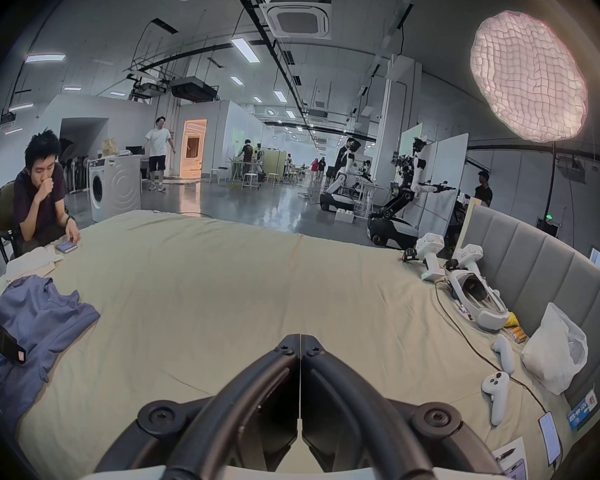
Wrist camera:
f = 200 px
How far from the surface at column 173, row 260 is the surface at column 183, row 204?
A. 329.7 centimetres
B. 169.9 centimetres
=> A
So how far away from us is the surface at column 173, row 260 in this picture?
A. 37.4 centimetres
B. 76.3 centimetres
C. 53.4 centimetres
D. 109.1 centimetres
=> C
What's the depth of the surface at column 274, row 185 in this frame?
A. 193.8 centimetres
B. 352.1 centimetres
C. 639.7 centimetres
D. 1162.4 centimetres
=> C
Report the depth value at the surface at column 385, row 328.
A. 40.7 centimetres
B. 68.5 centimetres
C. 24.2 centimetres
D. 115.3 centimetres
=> A
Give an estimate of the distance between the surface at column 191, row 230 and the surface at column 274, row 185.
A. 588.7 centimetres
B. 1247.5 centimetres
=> A
